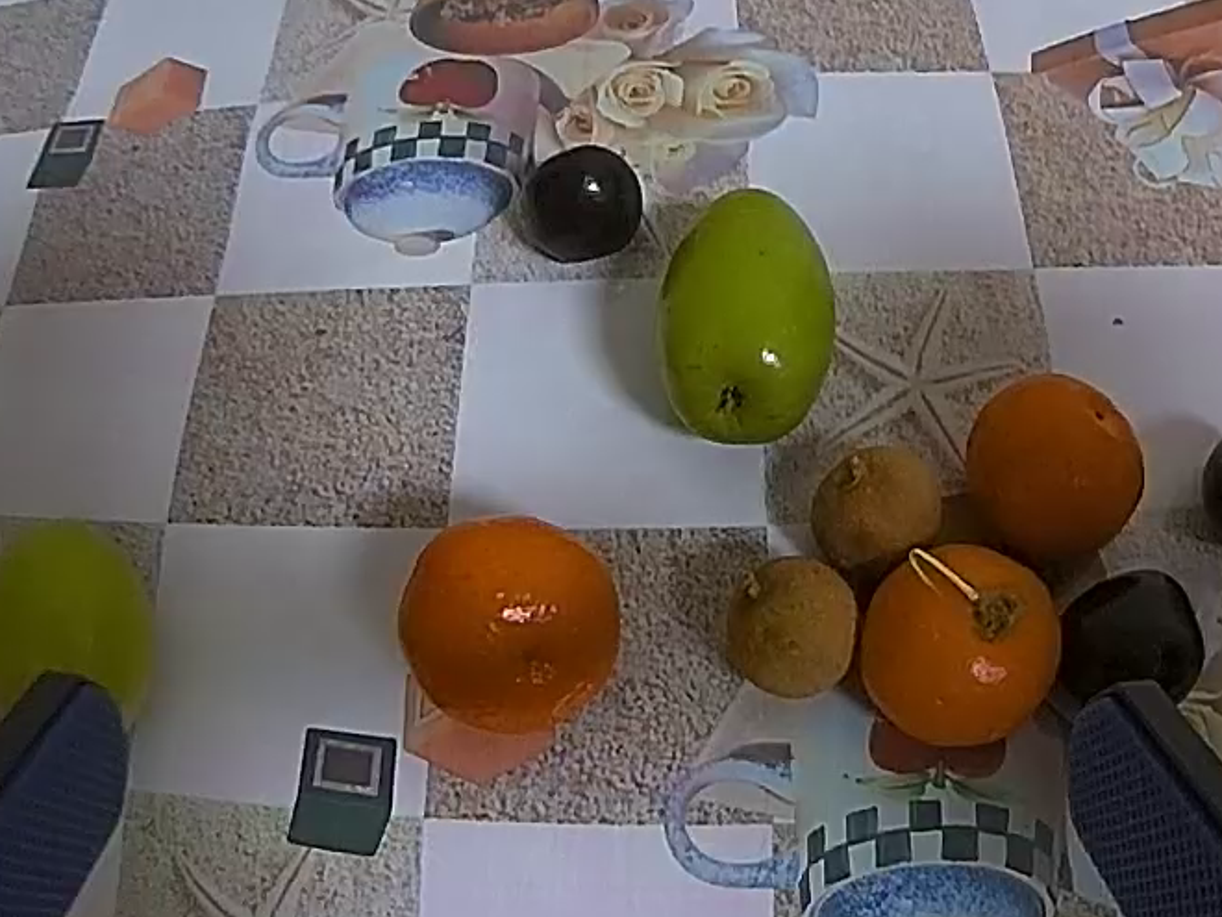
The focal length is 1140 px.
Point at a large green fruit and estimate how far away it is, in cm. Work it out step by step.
Position in the image: (747, 293)
Endpoints: (661, 316), (834, 316)
Apparent span = 834 − 661 = 173 px
Actual span ≈ 3.4 cm
Distance from the camera = focal length × actual span ÷ apparent span = 1140 × 3.4 ÷ 173 = 22.4 cm
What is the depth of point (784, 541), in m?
0.231
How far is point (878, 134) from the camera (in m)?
0.279
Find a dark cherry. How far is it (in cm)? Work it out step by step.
Position in the image: (582, 202)
Endpoints: (520, 225), (640, 185)
Apparent span = √((640 − 520)² + (225 − 185)²) = 126 px
Actual span ≈ 2.9 cm
Distance from the camera = focal length × actual span ÷ apparent span = 1140 × 2.9 ÷ 126 = 26.2 cm
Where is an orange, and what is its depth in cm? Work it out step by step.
Position in the image: (510, 602)
Endpoints: (397, 625), (617, 625)
Apparent span = 617 − 397 = 220 px
Actual span ≈ 3.9 cm
Distance from the camera = focal length × actual span ÷ apparent span = 1140 × 3.9 ÷ 220 = 20.2 cm
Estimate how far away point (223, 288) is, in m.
0.279
